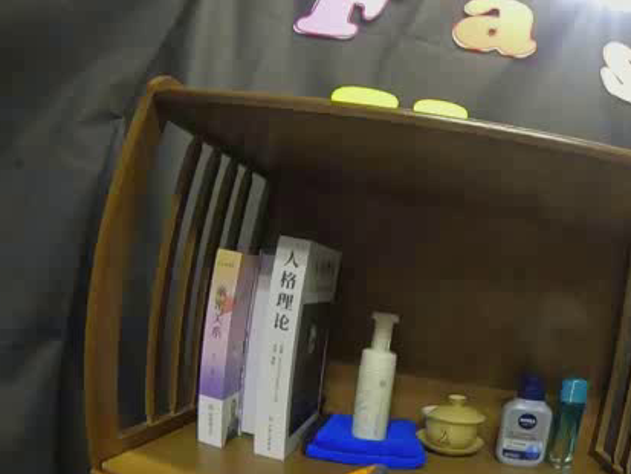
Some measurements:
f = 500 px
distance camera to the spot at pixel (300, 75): 1.175 m
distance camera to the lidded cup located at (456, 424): 0.550 m
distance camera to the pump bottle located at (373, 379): 0.578 m
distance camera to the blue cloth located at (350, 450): 0.518 m
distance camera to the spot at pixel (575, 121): 1.058 m
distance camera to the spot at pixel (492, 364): 0.641 m
